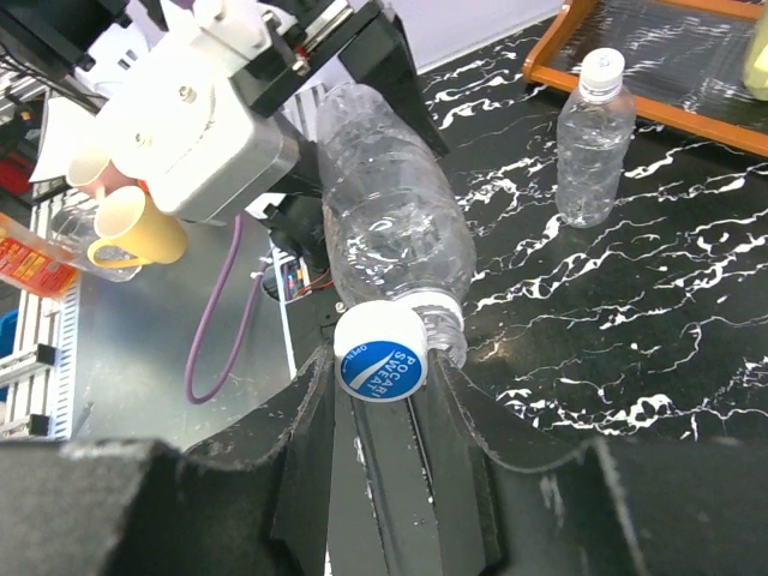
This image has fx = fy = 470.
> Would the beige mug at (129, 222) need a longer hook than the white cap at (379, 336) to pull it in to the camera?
yes
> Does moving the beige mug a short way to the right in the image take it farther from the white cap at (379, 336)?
no
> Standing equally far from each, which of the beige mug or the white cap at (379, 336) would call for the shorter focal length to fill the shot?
the beige mug
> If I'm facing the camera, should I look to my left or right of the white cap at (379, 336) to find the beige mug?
right
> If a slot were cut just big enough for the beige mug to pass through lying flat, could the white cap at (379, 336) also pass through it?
yes
